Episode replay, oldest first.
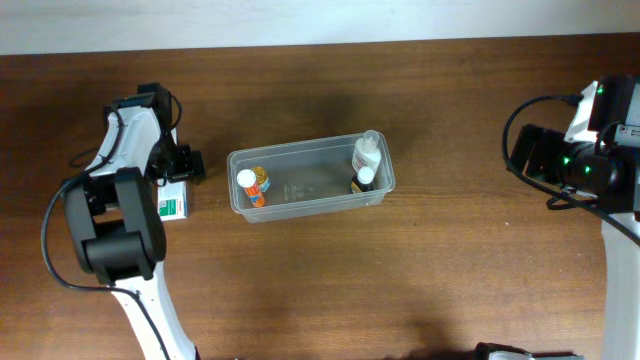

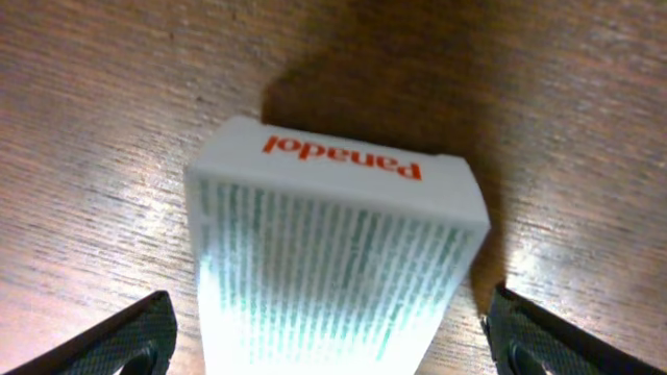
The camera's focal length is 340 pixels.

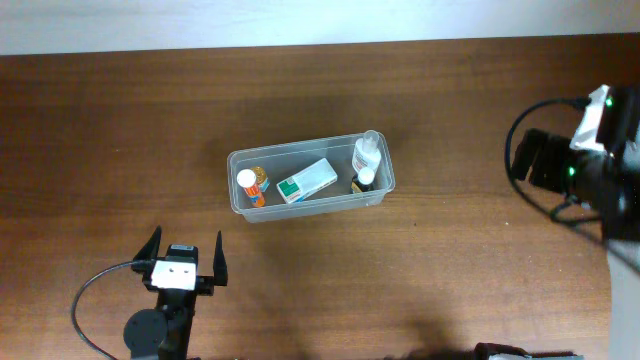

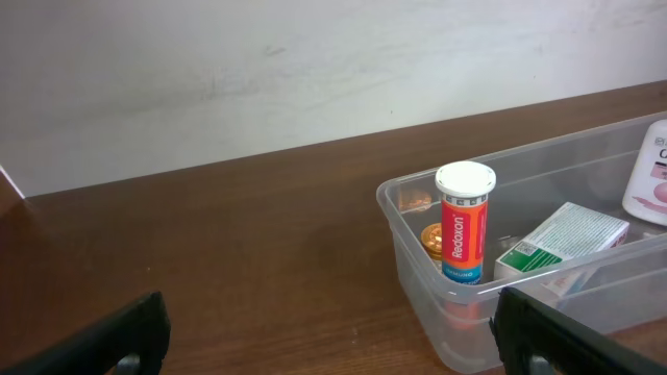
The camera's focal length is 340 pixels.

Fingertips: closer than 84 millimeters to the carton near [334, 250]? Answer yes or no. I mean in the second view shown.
Yes

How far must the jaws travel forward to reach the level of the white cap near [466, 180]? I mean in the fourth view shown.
114 millimeters

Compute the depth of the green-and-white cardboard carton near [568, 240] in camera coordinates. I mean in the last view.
293 millimeters

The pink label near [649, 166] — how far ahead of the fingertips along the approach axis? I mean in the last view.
219 millimeters

